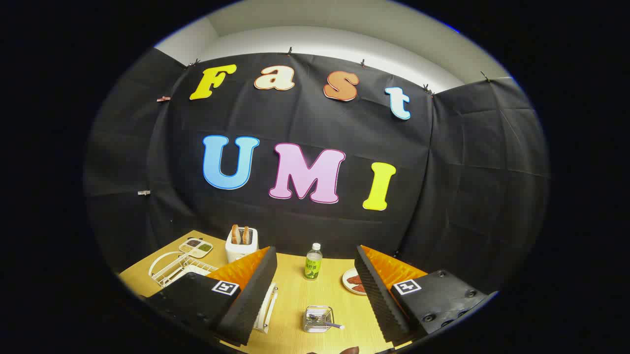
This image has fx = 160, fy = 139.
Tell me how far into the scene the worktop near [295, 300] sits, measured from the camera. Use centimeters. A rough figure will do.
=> Depth: 41cm.
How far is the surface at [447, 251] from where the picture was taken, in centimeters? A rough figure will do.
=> Close to 62cm.
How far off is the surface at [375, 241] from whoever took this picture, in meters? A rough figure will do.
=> The depth is 0.87m.
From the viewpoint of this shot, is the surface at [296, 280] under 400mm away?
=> no
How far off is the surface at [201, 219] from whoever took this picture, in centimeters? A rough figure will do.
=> About 72cm from the camera.
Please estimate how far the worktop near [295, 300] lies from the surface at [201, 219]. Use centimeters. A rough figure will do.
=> Around 71cm, point to point.
